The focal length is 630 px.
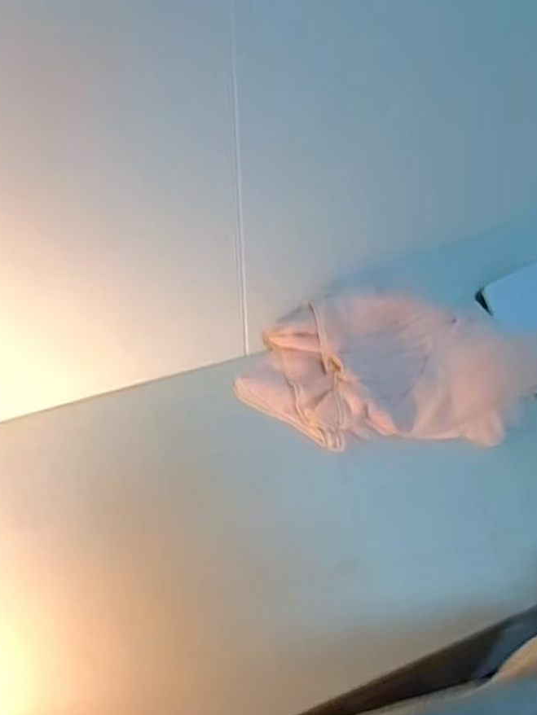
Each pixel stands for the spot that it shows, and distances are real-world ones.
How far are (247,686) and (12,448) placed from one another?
0.41 metres

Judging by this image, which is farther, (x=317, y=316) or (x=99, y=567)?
(x=317, y=316)

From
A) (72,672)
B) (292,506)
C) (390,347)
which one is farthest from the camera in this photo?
(390,347)

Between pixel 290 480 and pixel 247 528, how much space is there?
0.08 m

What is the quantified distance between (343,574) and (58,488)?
13.98 inches

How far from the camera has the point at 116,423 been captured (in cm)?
84.2

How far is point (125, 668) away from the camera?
598mm

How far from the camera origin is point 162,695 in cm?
58.2

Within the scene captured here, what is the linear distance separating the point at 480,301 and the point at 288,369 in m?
0.36

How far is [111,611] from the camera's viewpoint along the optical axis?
0.65 m

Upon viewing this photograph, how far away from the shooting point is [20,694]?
0.56m

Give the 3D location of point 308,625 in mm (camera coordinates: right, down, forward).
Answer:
(43, 300, 655)

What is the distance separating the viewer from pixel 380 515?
70.7cm

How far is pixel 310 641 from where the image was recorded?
640 millimetres

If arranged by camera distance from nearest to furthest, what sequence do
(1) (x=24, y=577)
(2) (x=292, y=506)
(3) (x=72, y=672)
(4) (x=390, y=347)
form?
1. (3) (x=72, y=672)
2. (1) (x=24, y=577)
3. (2) (x=292, y=506)
4. (4) (x=390, y=347)

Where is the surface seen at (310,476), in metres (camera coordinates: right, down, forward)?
(0.051, 0.152, 0.752)

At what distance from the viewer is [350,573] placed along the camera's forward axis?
680 mm

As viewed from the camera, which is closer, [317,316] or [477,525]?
[477,525]

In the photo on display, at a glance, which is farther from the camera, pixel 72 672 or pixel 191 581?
pixel 191 581

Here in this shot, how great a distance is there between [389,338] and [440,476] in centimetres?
20.1

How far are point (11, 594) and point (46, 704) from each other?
133mm

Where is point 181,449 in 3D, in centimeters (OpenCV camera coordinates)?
(-11.0, 12.6, 80.7)

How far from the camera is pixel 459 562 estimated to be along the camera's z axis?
2.144 feet
